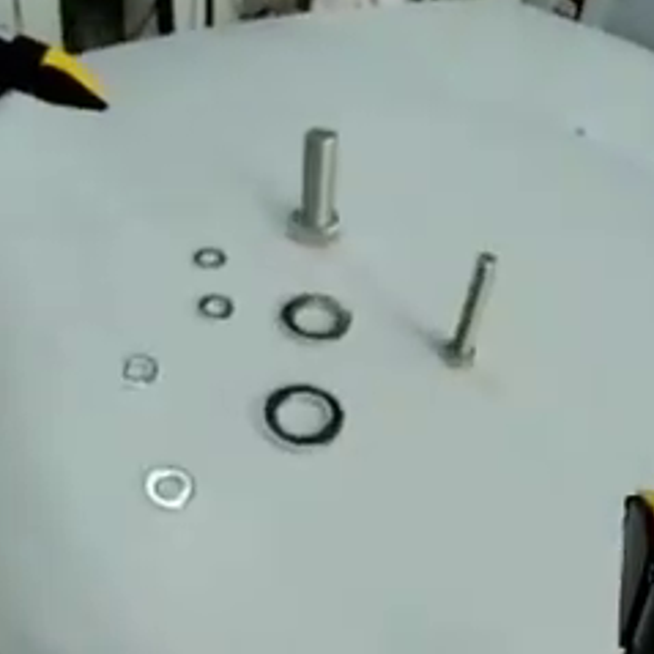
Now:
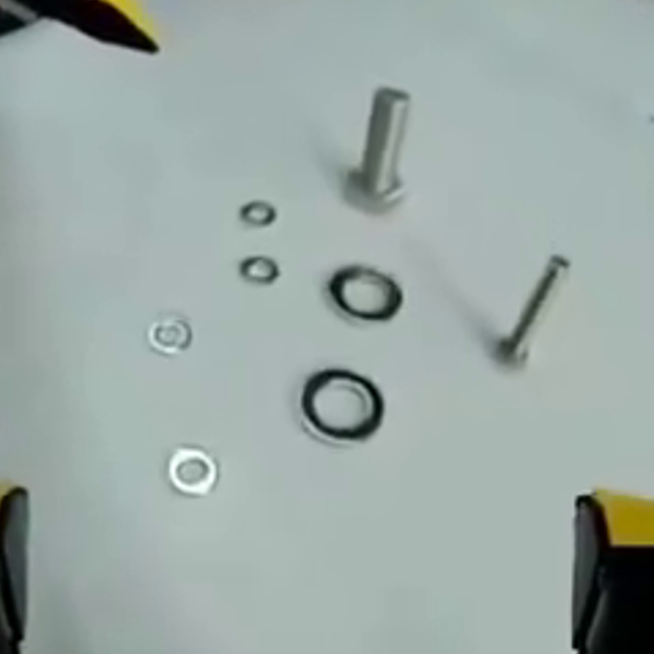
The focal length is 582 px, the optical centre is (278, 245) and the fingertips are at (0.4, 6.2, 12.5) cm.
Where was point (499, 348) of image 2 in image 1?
[445, 351]
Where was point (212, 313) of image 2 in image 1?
[175, 348]
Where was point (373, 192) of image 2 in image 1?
[314, 227]
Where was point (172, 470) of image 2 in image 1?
[149, 487]
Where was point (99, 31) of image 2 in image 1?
[53, 96]
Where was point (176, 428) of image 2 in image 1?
[150, 451]
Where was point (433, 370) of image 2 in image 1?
[386, 378]
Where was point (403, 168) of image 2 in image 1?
[338, 201]
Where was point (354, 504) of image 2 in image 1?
[321, 506]
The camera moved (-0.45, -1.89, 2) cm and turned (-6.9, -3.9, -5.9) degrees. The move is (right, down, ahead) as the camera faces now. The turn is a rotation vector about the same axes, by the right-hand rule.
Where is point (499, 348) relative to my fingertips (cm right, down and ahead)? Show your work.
Match in image 1: (445, 351)
Lens distortion: large, but it mostly cancels out here
Corrected for the turn = (445, 351) rotated by (6.9, 3.9, 5.9) degrees = (477, 300)
Parallax in y = 300 - 348 = -48 px
Pixels from centre = 300 - 245 = 55 px
Depth = (focal length × move down - pixels from centre × move ahead) / parallax = (582 × (-1.89) - 55 × 2) / (-48) = (-1099.98 - 110) / (-48) = -1209.98 / (-48) = 25.2 cm
Right of the camera ≈ 10.2 cm
Down from the camera ≈ 4.8 cm
From the fingertips = (right, down, depth) - fingertips = (10.2, 4.8, 25.2) - (0.4, 6.2, 12.5) = (9.8, -1.4, 12.7) cm
Is that point where the fingertips would close? no
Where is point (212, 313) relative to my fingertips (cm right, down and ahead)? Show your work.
Match in image 1: (175, 348)
Lens distortion: small
Corrected for the turn = (175, 348) rotated by (6.9, 3.9, 5.9) degrees = (210, 268)
Parallax in y = 268 - 313 = -45 px
Pixels from centre = 268 - 245 = 23 px
Depth = (focal length × move down - pixels from centre × move ahead) / parallax = (582 × (-1.89) - 23 × 2) / (-45) = (-1099.98 - 46) / (-45) = -1145.98 / (-45) = 25.5 cm
Right of the camera = (x - centre x) × depth / focal length = (212 - 278) × 25.5 / 582 = -2.9 cm
Down from the camera = (y - centre y) × depth / focal length = (313 - 245) × 25.5 / 582 = 3.0 cm
From the fingertips = (right, down, depth) - fingertips = (-2.9, 3.0, 25.5) - (0.4, 6.2, 12.5) = (-3.3, -3.2, 13.0) cm
Is that point where the fingertips would close? no
